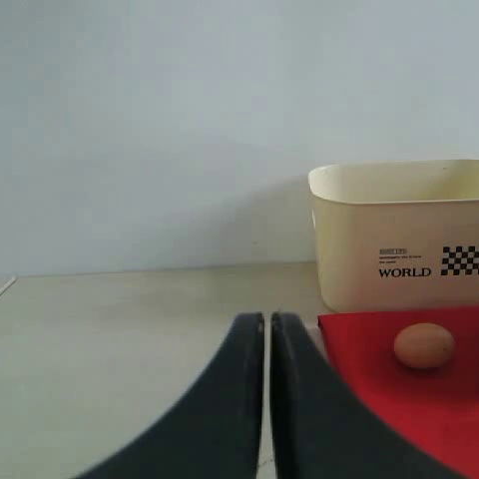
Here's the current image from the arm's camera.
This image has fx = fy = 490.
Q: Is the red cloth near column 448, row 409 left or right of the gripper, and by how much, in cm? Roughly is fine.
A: right 15 cm
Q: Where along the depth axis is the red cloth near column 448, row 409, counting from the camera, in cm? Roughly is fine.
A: 40 cm
